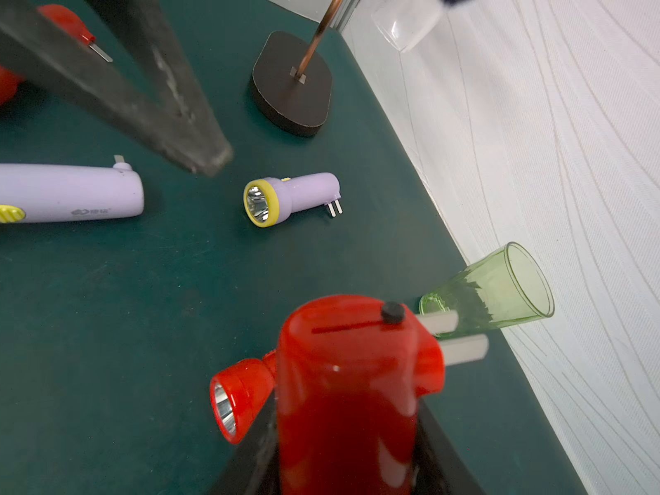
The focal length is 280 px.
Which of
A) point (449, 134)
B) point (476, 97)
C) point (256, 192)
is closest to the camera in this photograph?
point (256, 192)

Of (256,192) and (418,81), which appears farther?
(418,81)

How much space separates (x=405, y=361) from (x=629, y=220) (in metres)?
0.499

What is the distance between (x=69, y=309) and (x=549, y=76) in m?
0.603

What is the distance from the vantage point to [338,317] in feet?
0.241

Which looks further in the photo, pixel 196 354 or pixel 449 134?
pixel 449 134

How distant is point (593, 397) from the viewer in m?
0.425

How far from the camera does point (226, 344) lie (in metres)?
0.244

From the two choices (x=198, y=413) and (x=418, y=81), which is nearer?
(x=198, y=413)

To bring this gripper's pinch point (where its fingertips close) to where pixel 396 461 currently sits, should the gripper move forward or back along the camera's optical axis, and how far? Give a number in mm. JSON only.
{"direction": "back", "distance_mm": 29}

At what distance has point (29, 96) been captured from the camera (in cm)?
23.8

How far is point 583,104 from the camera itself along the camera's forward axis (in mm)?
375

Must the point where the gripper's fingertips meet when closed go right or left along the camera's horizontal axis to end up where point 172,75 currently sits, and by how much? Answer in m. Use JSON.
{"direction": "left", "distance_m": 0.043}

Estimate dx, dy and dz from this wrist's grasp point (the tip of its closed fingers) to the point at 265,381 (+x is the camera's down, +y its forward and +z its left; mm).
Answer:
(43, 111, 50)

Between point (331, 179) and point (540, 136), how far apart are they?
340 millimetres

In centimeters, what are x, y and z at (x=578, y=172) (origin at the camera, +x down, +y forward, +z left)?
(-10.3, 39.6, -36.3)

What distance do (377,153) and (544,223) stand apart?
0.990 feet

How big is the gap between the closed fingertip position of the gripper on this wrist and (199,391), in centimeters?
16.9

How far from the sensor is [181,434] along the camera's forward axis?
0.201 metres

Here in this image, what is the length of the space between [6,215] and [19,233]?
0.073ft

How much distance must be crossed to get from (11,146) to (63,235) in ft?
0.254

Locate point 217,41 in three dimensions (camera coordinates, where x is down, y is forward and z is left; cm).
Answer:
(-27.9, 40.3, 16.4)

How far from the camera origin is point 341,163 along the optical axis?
0.451m

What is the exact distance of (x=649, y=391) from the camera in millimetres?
379

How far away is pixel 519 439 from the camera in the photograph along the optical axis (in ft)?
1.366

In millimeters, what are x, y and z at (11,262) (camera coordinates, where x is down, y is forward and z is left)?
(9, 190, 212)

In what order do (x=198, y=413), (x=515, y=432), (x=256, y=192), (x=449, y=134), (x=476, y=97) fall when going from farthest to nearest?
1. (x=449, y=134)
2. (x=476, y=97)
3. (x=515, y=432)
4. (x=256, y=192)
5. (x=198, y=413)
